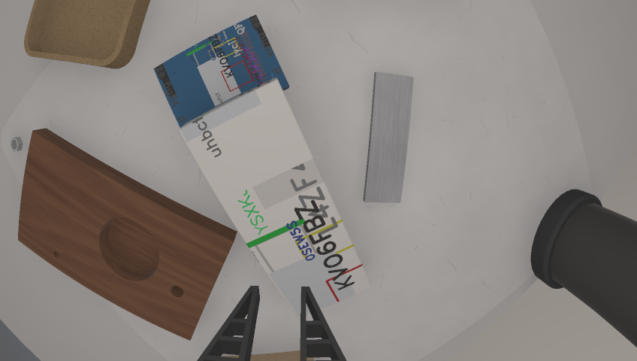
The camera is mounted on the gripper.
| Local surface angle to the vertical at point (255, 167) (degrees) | 81 deg |
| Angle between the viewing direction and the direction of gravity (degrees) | 15 deg |
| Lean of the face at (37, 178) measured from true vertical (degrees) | 90 deg |
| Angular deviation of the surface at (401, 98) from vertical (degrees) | 90 deg |
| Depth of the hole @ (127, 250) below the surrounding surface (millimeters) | 13 mm |
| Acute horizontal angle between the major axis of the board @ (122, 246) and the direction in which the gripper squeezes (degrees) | 27 deg |
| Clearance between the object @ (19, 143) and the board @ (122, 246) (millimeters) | 20 mm |
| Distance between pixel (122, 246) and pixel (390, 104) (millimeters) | 192 mm |
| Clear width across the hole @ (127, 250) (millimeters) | 44 mm |
